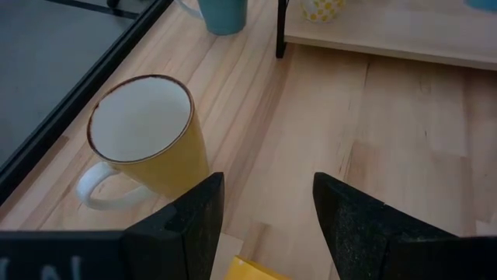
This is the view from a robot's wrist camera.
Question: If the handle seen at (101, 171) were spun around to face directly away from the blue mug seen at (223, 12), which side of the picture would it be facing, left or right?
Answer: left

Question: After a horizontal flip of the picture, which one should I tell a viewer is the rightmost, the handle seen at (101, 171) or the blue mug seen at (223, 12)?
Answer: the handle

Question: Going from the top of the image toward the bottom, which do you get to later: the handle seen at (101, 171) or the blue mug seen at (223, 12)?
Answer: the handle

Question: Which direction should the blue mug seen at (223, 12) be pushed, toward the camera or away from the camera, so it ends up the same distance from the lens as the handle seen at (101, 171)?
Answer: toward the camera

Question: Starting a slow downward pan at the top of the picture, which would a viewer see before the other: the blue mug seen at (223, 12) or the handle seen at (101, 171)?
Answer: the blue mug

